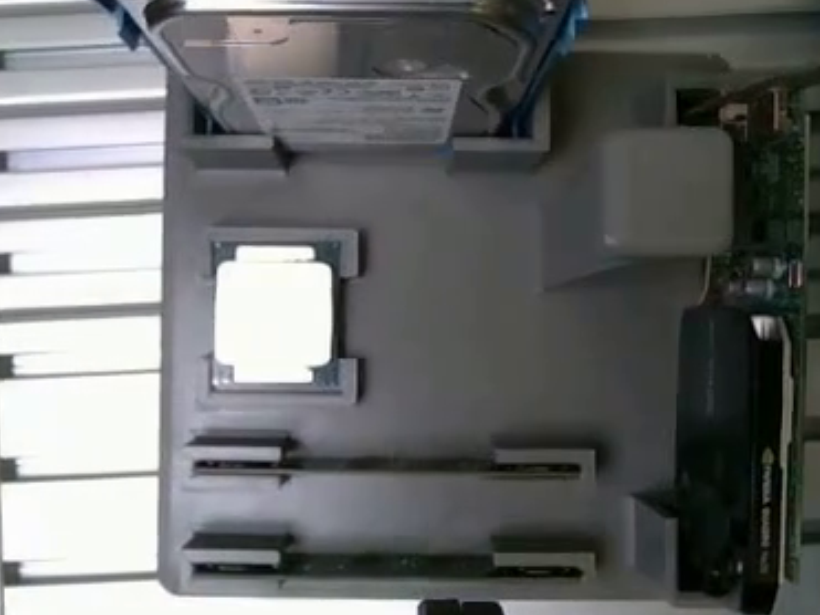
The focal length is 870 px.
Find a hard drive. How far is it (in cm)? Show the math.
Pixel: (328, 23)
Edge pixels: (105, 7), (575, 33)
Span in pixels = √((575 − 105)² + (33 − 7)²) = 471 px
Real span ≈ 11.0 cm
Distance = focal length × real span / span in pixels = 870 × 11.0 / 471 = 20.3 cm
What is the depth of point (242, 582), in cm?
30.4
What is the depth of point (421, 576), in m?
0.310
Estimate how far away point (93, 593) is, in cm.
33.2
